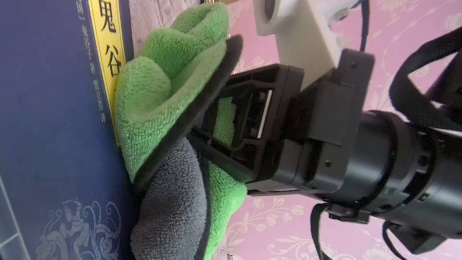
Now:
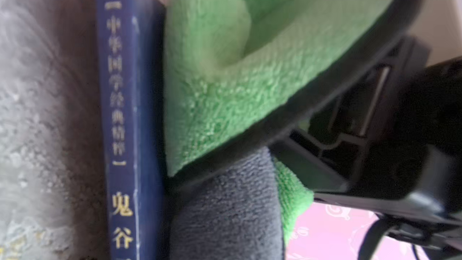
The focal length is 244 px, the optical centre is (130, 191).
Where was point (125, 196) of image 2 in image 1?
moved
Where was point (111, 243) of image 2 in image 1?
moved
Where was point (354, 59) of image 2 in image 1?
moved
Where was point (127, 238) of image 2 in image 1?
moved
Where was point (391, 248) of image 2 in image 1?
hidden
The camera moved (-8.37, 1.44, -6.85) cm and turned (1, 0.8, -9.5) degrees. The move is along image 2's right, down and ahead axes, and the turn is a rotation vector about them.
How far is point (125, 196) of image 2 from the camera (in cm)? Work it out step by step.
In image 1: it moved, so can't triangulate
Depth: about 7.2 cm
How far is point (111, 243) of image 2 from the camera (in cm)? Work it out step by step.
In image 1: it moved, so can't triangulate
Depth: about 7.7 cm
